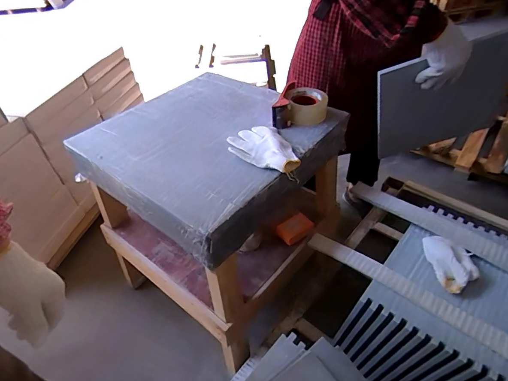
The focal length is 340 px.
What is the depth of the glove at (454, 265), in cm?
65.6
